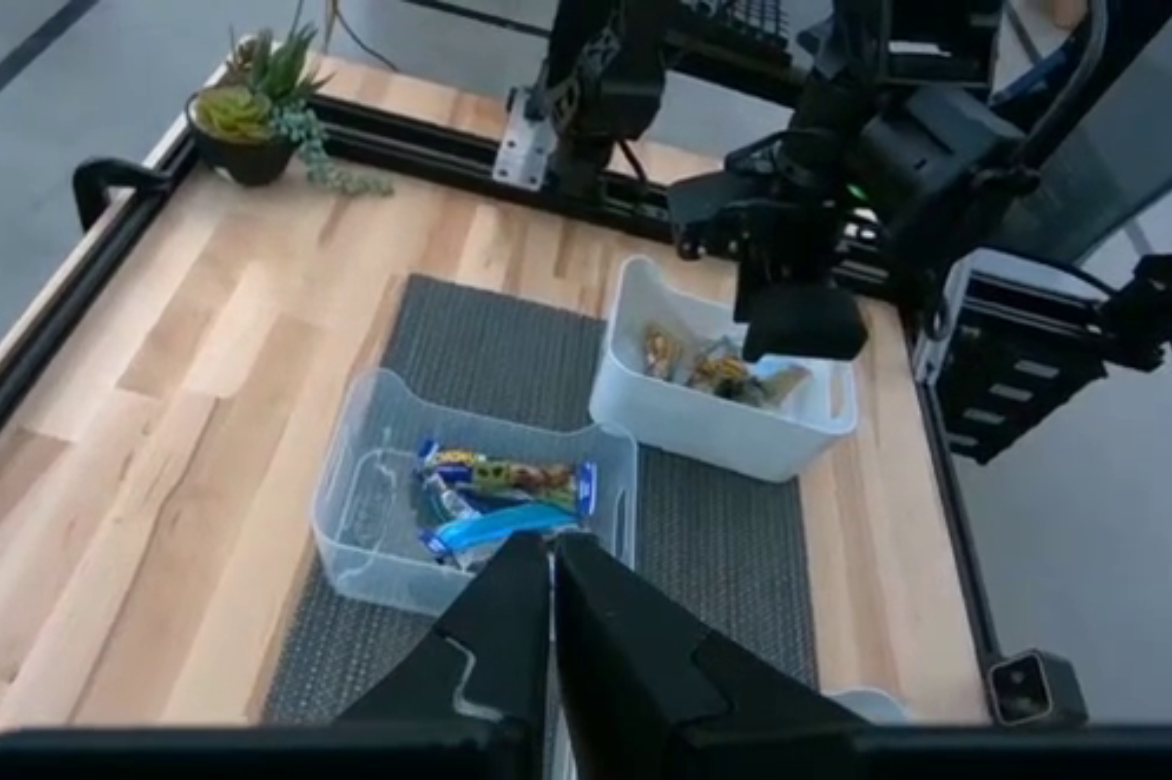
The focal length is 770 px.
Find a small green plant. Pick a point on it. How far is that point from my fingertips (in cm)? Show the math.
Where the fingertips would meet: pixel (551, 564), depth ≈ 11.0 cm
Small green plant: pixel (229, 107), depth ≈ 66.9 cm
Forward = object depth − fingertip depth = 66.9 − 11.0 = 55.9 cm
Right of the fingertips ≈ -23.1 cm
Down from the fingertips ≈ -30.5 cm
Straight-line distance = √(forward² + right² + down²) = √(55.9² + (-23.1)² + (-30.5)²) = 67.7 cm
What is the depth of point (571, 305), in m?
0.703
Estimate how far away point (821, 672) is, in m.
0.530
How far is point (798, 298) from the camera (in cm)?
45.7
